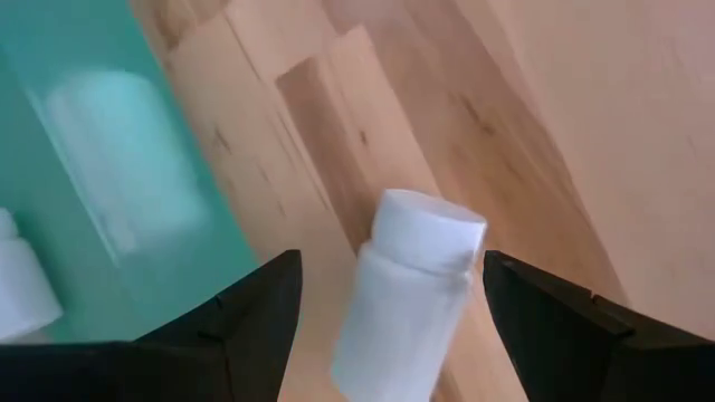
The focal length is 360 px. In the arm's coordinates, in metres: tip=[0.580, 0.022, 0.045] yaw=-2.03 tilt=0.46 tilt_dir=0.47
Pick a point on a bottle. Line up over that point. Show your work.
Bottle: pixel (418, 256)
Spot straight below the gripper: (401, 262)
Error right in the picture ≈ 0.005 m
Error up in the picture ≈ 0.003 m
Picture right, in the arm's axes = (cos(yaw), sin(yaw)) = (cos(-2.03), sin(-2.03)) = (-0.443, -0.896)
Picture up, in the arm's axes = (-sin(yaw), cos(yaw)) = (0.896, -0.443)
Move = error right × picture right + error up × picture up = 0.005 × (-0.443, -0.896) + 0.003 × (0.896, -0.443) = (0.000, -0.006) m
Target = tip + move = (0.580, 0.022) + (0.000, -0.006) = (0.580, 0.016) m
Length of the move = √(0.000² + (-0.006)²) = 0.006 m
Lined up to begin with (within 0.02 m)? 0.006 < 0.02, so yes
